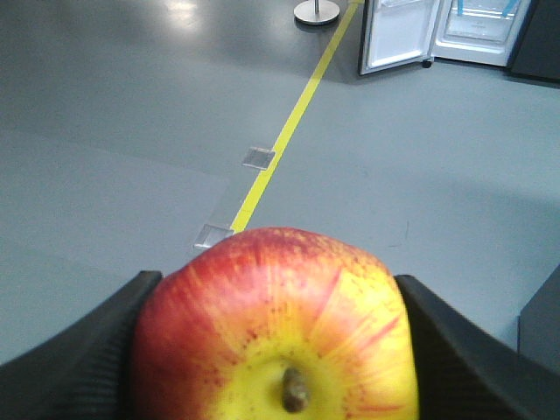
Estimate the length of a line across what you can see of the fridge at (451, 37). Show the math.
Actual span ≈ 74.6 cm
Endpoints: (361, 37), (516, 37)
Span in pixels = 516 − 361 = 155 px
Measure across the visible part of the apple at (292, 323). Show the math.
Actual span ≈ 6.3 cm
Endpoints: (136, 323), (408, 323)
Span in pixels = 408 − 136 = 272 px
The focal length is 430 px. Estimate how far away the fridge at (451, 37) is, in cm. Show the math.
Distance = focal length × actual span ÷ span in pixels = 430 × 74.6 ÷ 155 = 207.0 cm
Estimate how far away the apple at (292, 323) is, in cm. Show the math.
Distance = focal length × actual span ÷ span in pixels = 430 × 6.3 ÷ 272 = 10.0 cm
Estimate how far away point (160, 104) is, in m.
2.146
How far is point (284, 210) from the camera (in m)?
1.650
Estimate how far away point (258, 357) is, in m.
0.093
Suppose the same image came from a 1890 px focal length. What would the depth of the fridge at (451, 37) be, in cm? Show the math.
Distance = focal length × actual span ÷ span in pixels = 1890 × 74.6 ÷ 155 = 909.6 cm
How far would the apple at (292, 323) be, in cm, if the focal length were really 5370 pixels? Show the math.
Distance = focal length × actual span ÷ span in pixels = 5370 × 6.3 ÷ 272 = 124.4 cm
